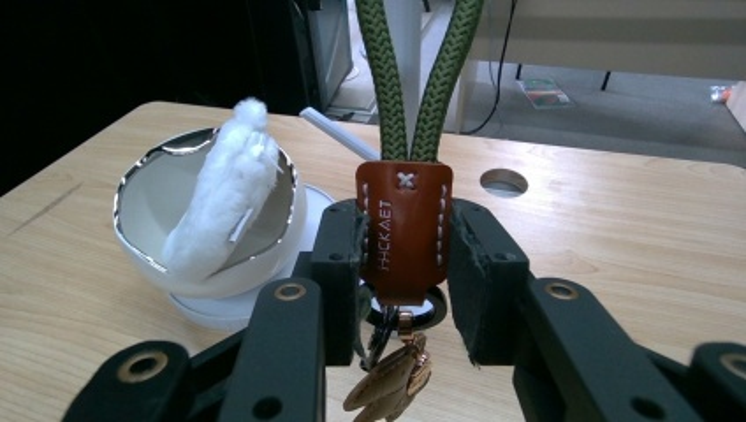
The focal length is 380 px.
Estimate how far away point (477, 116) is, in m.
1.689
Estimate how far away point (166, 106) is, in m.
0.590
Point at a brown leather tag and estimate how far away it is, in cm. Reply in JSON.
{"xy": [402, 187], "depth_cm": 8.1}
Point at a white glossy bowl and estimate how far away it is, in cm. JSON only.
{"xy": [157, 185], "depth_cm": 30.8}
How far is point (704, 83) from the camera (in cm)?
184.8
